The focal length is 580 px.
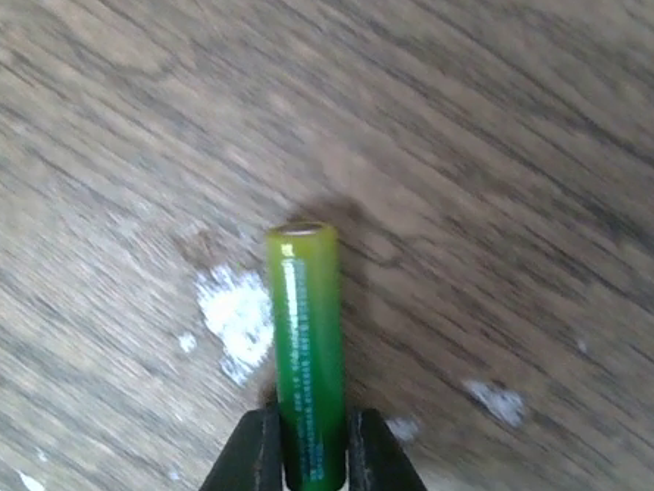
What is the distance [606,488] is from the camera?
0.302ft

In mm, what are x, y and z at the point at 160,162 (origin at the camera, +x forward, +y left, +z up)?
(90, 26, 13)

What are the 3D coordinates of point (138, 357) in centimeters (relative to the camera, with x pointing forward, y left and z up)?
(10.0, 3.3, -2.0)

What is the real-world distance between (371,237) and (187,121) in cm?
3.3

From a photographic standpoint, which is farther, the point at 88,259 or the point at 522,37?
the point at 88,259

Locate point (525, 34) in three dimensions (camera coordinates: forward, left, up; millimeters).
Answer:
(76, -27, 28)

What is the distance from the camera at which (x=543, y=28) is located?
0.249 feet

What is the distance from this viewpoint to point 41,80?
3.54 inches

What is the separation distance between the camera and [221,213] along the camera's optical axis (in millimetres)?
91

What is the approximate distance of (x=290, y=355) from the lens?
8.6 cm

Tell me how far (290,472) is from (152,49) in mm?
69

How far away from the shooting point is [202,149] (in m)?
0.088

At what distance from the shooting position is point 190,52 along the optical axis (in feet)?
0.278

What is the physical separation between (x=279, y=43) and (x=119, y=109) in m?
0.028

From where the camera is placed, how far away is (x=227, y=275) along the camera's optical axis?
9.3 centimetres

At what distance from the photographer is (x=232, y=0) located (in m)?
0.082

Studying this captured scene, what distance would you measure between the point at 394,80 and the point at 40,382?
0.272 feet

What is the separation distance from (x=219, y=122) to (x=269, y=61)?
0.039ft

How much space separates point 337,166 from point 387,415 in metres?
0.042
